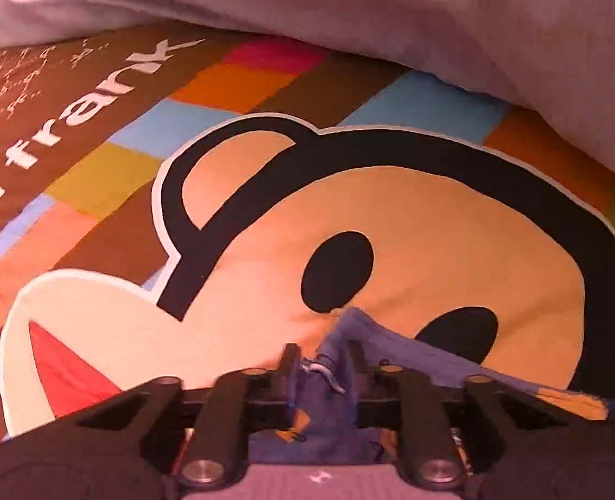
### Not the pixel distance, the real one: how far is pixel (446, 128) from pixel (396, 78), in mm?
Estimated: 55 millimetres.

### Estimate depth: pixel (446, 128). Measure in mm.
Close to 201 millimetres.

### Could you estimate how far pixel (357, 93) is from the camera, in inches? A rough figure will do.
Close to 9 inches.

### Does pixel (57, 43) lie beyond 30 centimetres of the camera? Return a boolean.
true

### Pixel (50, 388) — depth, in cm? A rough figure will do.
15 centimetres or so.

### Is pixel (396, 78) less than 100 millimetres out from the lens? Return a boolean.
false

